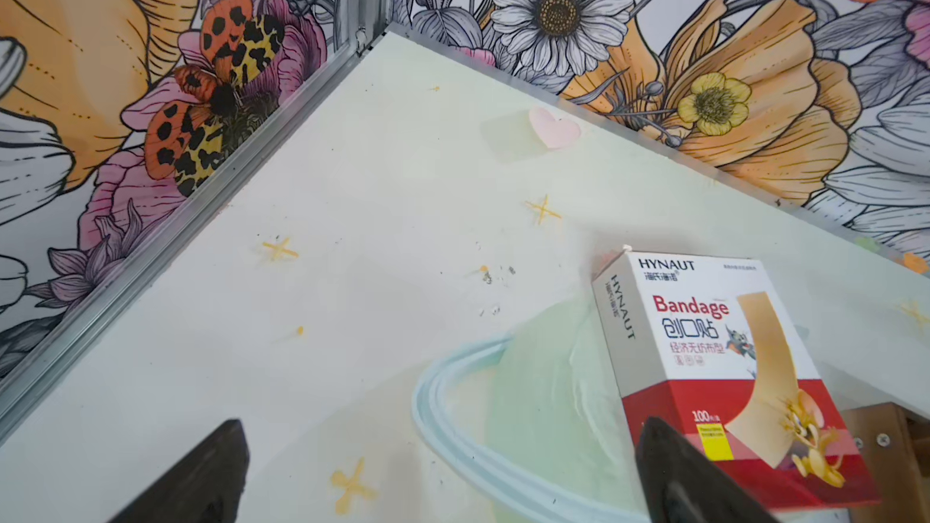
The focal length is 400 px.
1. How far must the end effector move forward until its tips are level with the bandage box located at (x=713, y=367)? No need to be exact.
~0.10 metres
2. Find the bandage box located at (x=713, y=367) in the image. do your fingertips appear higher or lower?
lower
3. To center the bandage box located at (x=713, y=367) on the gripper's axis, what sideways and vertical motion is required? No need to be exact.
right by 0.15 metres, down by 0.08 metres
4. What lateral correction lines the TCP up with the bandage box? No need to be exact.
right by 0.15 metres
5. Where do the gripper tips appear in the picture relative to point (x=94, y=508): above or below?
above
